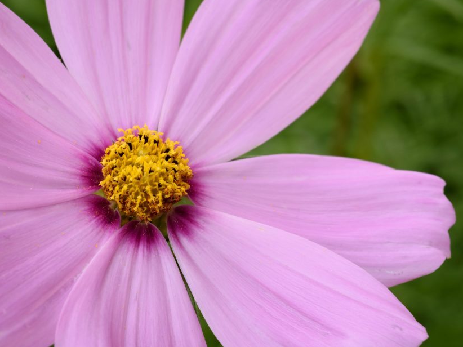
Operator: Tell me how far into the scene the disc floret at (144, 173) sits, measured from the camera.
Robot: 13.0 centimeters
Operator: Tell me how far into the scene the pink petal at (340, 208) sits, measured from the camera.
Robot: 13.0 centimeters
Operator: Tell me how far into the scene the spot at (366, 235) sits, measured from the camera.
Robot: 12.7 centimeters
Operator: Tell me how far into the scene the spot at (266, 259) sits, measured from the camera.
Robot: 12.7 centimeters
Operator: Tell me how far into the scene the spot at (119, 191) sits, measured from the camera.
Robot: 12.9 centimeters
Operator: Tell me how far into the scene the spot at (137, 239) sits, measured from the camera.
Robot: 12.8 centimeters
